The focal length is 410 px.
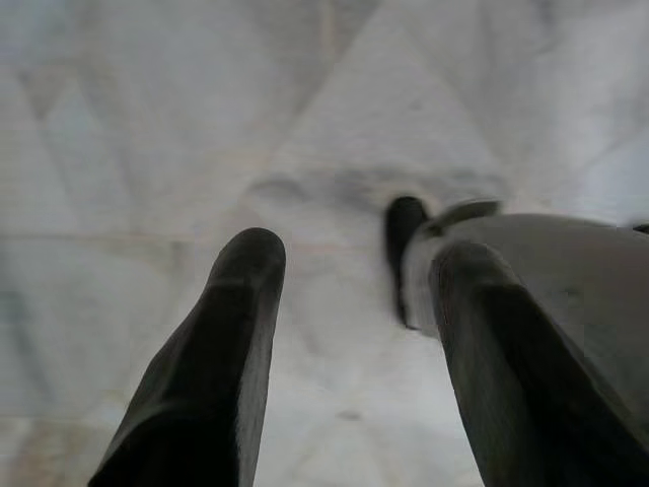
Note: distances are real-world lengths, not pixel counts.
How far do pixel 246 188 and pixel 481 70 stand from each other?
0.38m

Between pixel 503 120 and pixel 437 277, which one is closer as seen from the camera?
pixel 437 277

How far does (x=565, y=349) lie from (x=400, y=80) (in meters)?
0.59

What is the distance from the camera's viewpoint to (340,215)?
61.8 centimetres

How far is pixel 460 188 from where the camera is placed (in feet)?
1.98

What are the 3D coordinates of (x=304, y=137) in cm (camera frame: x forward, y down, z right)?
(61.1, -15.4, -3.1)

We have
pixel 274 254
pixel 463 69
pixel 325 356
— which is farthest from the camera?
pixel 325 356

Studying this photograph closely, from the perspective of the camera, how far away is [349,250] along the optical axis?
2.041ft

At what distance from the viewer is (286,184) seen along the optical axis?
24.40 inches

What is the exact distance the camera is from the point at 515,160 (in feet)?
1.95

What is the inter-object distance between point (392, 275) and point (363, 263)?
0.158 ft

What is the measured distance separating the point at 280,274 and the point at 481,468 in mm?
57

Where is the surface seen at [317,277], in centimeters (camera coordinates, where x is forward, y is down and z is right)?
(63.0, 5.5, -1.2)

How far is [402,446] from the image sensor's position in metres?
0.66

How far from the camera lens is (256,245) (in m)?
0.09

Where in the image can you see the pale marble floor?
(152, 122)

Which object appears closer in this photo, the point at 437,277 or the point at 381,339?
the point at 437,277

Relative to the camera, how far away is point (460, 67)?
1.922ft
